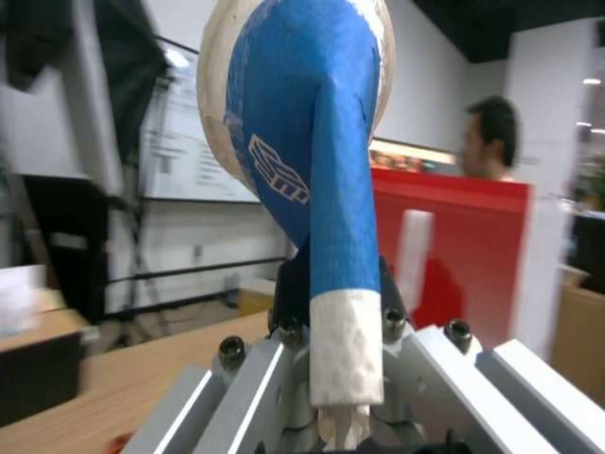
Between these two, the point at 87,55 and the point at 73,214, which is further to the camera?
the point at 73,214

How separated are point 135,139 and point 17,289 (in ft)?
2.48

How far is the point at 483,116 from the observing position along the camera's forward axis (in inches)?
45.10

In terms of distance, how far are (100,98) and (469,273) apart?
1060mm

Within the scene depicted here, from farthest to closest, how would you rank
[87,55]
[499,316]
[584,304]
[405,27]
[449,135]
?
1. [449,135]
2. [405,27]
3. [584,304]
4. [87,55]
5. [499,316]

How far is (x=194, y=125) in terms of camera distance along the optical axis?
2.32 m

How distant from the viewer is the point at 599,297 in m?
1.27

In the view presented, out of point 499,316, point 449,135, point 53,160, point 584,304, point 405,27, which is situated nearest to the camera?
point 499,316

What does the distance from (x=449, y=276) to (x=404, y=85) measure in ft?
14.02

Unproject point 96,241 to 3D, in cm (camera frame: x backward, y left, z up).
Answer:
(-202.8, 135.5, -5.3)

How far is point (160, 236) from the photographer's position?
244.8 cm

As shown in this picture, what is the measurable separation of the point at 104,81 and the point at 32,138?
5.122ft

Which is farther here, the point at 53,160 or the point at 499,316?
the point at 53,160

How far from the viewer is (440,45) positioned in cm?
456.5

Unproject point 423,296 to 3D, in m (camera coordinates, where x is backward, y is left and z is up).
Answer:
(-0.380, -0.154, -0.061)

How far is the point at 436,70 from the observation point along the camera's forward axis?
4600 mm

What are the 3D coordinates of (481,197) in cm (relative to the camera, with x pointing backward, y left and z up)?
(-32.3, -19.3, 2.7)

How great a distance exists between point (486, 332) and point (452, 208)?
0.11 metres

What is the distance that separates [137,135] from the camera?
1085 mm

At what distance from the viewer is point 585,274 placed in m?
1.38

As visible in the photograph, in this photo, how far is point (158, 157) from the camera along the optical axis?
2180 mm

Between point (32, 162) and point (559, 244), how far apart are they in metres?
2.67

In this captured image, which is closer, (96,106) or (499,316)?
(499,316)
